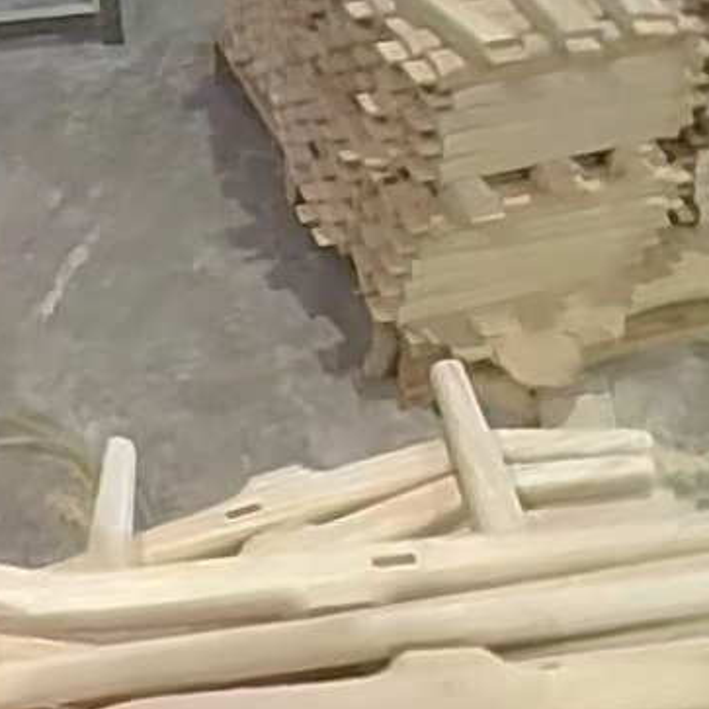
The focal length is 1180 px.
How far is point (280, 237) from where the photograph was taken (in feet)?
6.248

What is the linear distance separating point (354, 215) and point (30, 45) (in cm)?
101.6

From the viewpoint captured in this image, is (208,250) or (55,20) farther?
(55,20)

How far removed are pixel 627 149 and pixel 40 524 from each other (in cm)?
90.0

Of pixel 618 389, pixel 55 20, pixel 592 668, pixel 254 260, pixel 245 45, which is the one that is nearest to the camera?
pixel 592 668

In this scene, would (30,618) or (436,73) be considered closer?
(30,618)

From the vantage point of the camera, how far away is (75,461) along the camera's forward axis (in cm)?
153.0

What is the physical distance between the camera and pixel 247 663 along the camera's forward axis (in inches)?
30.37

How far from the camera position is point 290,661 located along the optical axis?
2.554ft

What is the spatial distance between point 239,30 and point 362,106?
2.031 feet

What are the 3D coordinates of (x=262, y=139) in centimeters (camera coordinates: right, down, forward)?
(-16.9, -39.4, 215.7)

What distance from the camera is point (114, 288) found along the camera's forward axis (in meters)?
1.782

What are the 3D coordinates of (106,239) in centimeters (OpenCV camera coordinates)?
(-40.2, -18.7, 189.0)

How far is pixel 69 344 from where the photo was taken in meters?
1.687

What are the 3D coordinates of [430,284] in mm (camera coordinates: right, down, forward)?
(100, -93, 1565)

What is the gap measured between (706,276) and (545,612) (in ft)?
3.052

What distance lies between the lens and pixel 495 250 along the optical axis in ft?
5.080

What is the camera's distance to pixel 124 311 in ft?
5.831

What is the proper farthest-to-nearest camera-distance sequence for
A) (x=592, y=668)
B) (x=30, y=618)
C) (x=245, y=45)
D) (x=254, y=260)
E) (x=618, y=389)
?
(x=245, y=45)
(x=254, y=260)
(x=618, y=389)
(x=30, y=618)
(x=592, y=668)

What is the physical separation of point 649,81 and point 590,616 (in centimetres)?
87.0

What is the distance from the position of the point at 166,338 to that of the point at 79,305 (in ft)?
0.469

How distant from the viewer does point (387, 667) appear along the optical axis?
76.6cm
